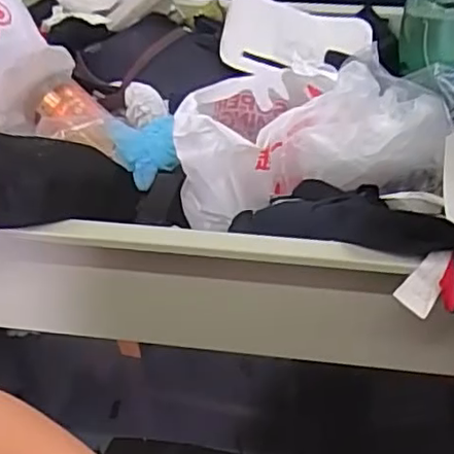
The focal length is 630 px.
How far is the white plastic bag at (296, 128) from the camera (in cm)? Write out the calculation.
Endpoints: (179, 161), (447, 109)
Physical size ~ 29.1 cm
Size in the image = sqrt((447 - 179)**2 + (161 - 109)**2) = 273 px
Distance = focal length * physical size / size in the image = 630 * 29.1 / 273 = 67.2 cm
